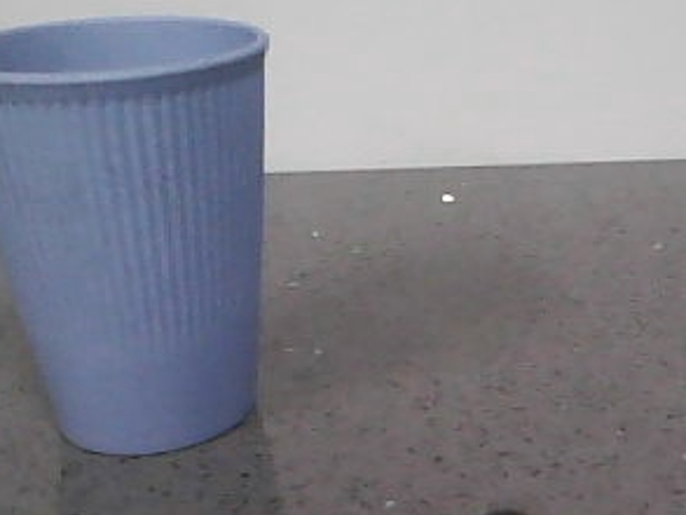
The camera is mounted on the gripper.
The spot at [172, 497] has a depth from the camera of 303 mm.
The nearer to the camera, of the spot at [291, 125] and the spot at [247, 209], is the spot at [247, 209].
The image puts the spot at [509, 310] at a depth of 406 mm.
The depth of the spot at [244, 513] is 293 mm.
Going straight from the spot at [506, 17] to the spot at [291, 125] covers 118 mm.
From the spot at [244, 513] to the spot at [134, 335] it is 54 mm.
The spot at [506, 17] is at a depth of 547 mm.
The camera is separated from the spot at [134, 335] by 304 mm.
